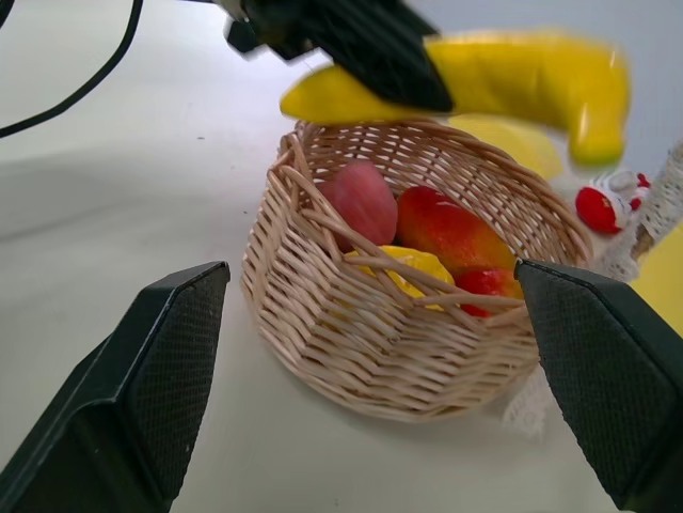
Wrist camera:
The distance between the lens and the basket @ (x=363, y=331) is 19.1 cm.
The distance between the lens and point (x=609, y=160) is 15.3 cm.
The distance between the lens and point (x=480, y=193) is 32.4 cm.
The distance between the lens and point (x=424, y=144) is 32.0 cm.
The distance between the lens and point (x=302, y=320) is 21.1 cm.
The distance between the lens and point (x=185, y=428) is 7.2 cm.
